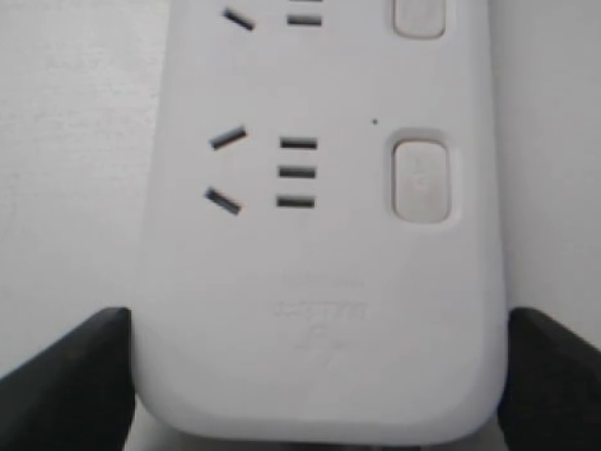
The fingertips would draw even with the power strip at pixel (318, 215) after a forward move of 1 cm.
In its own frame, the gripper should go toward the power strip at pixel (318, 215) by 0 cm to the left and 3 cm up.
